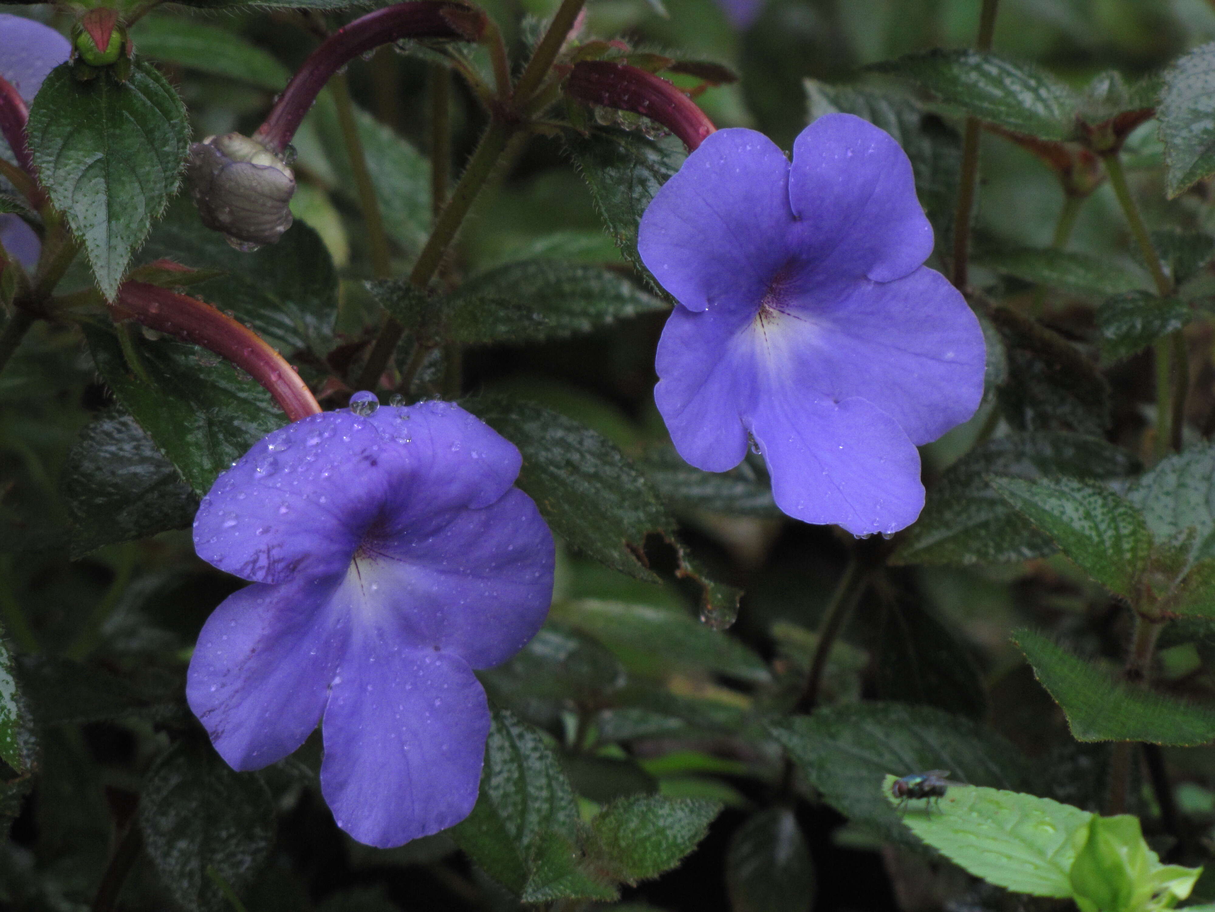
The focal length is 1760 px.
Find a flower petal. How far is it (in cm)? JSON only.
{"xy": [894, 349], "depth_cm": 21.9}
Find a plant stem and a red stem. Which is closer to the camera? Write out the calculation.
Plant stem: pixel (441, 240), depth ≈ 24.5 cm
Red stem: pixel (219, 341), depth ≈ 21.2 cm
Depths: 21.2 < 24.5
Answer: red stem
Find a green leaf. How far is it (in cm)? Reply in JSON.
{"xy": [896, 751], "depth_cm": 25.6}
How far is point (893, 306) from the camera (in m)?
0.22
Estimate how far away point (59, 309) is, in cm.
22.2
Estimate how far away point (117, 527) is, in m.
0.22
